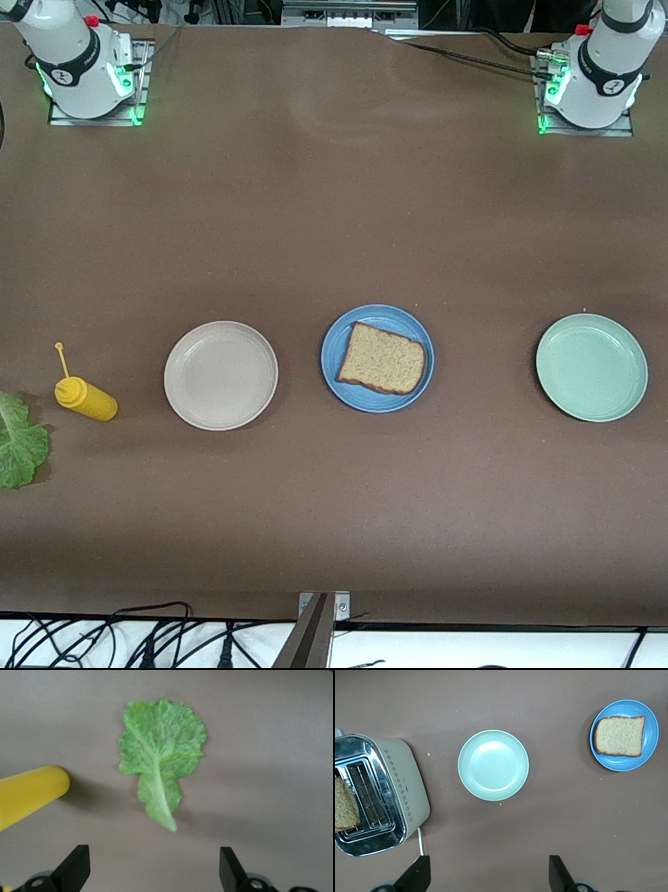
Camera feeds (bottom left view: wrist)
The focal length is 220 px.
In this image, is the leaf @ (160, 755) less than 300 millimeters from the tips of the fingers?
yes
